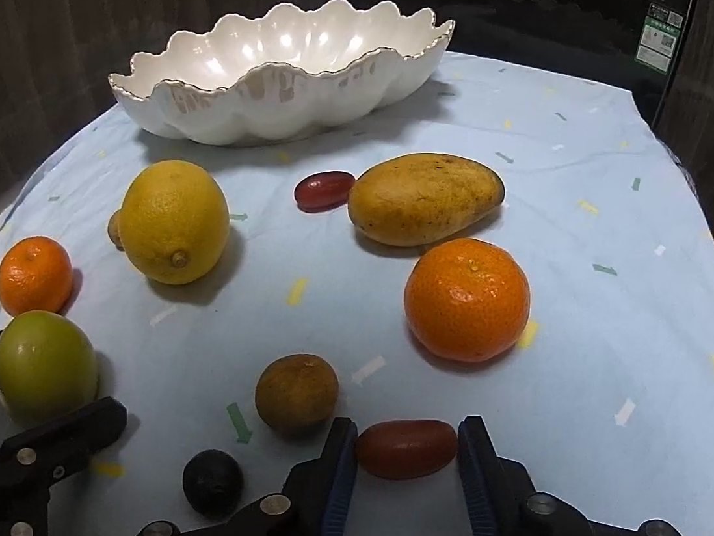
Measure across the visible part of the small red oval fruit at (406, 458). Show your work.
Real size ≈ 1.8 cm
Endpoints: (404, 419), (408, 480)
Size in the image = √((408 − 404)² + (480 − 419)²) = 61 px
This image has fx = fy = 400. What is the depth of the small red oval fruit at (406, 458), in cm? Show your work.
Distance from the camera = focal length × real size ÷ size in the image = 400 × 1.8 ÷ 61 = 11.8 cm
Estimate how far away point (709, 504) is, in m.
0.105
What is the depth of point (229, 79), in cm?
31.6
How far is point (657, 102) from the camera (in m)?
0.364
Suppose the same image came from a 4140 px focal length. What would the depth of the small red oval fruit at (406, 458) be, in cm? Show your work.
Distance from the camera = focal length × real size ÷ size in the image = 4140 × 1.8 ÷ 61 = 122.2 cm
